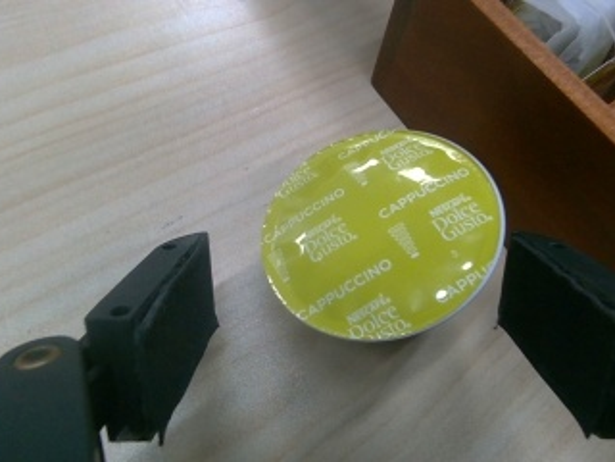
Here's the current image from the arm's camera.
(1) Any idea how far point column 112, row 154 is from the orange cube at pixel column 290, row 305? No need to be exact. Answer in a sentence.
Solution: I can't tell, because I don't see any orange cube.
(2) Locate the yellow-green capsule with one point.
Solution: column 385, row 231
